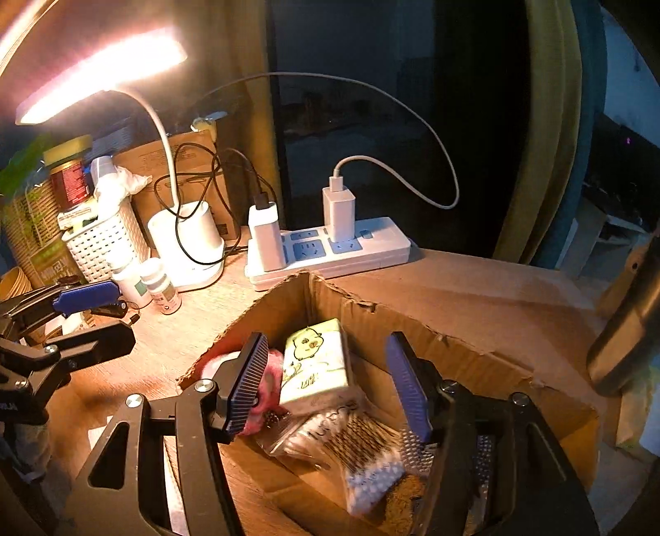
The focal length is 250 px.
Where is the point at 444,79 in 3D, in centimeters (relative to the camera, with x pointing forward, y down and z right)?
(46.4, -48.8, 30.4)

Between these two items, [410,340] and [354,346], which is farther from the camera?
[354,346]

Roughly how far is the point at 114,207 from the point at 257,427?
0.290m

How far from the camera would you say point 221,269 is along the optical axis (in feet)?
0.980

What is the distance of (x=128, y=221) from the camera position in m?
0.263

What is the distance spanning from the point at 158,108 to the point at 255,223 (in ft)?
0.969

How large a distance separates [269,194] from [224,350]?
31.9 cm

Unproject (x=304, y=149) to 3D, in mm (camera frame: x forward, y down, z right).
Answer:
(449, -232, -41)

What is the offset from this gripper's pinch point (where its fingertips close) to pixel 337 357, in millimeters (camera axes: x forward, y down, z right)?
(29, 20, 6)

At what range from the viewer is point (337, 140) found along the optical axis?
460 mm

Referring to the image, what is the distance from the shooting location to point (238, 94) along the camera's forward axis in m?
0.298

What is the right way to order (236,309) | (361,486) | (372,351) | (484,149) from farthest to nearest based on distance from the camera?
(484,149) > (236,309) > (372,351) > (361,486)

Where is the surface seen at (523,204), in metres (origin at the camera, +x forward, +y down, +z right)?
(0.552, -0.189, 0.568)

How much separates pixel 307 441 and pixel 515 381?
5.28 inches

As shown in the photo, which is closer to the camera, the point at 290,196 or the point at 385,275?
the point at 385,275

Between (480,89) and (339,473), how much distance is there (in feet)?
2.724

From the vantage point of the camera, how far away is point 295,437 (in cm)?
13.5

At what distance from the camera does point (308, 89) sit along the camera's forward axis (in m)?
0.371

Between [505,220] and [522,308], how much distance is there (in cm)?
55.6

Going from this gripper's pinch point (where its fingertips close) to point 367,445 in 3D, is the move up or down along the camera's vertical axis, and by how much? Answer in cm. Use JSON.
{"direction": "down", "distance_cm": 6.6}

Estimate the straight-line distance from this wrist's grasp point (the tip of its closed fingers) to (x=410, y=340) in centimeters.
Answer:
6.3

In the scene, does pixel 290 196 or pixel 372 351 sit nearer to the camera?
pixel 372 351

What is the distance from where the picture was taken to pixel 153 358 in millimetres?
207

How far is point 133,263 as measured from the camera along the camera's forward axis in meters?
0.238

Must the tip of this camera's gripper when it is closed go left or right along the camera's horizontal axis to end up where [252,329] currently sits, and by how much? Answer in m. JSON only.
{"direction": "left", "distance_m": 0.054}

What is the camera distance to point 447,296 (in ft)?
0.839

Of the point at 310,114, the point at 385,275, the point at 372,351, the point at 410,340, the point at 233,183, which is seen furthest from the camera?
the point at 310,114
